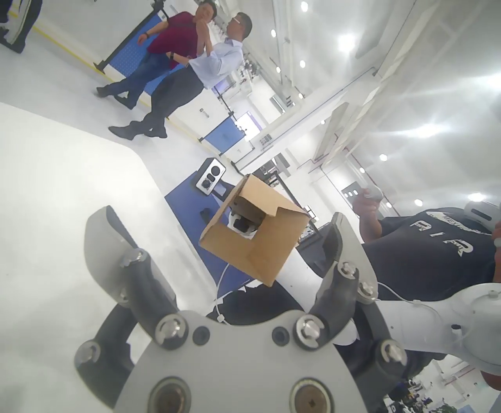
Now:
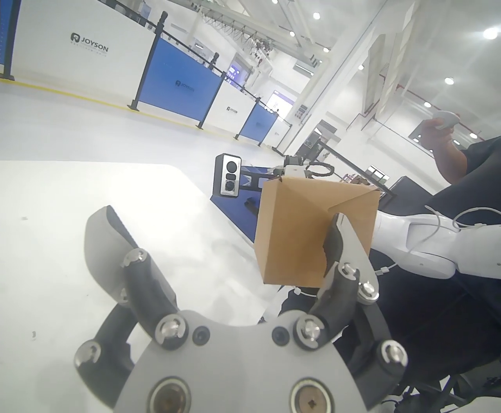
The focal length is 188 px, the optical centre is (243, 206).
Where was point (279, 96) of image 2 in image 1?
[251, 118]
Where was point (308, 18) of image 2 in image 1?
[295, 63]
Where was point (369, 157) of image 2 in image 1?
[308, 197]
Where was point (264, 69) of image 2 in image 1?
[244, 88]
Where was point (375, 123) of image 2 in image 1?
[320, 171]
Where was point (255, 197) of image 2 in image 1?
[212, 209]
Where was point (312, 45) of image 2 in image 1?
[291, 87]
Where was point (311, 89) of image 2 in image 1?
[279, 124]
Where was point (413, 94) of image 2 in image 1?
[354, 158]
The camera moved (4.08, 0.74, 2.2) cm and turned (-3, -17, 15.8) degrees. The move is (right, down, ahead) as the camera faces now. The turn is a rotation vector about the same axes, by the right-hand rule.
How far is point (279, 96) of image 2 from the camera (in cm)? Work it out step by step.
In image 1: (251, 118)
Lens distortion: small
Corrected for the turn = (251, 118) rotated by (3, 17, -15.8) degrees = (281, 95)
Shift in x = 281 - 279 = 2 px, too small to triangulate
Estimated depth ≈ 600.3 cm
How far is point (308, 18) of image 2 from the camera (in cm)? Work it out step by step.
In image 1: (295, 63)
Lens distortion: too large to triangulate
Estimated depth ≈ 459.0 cm
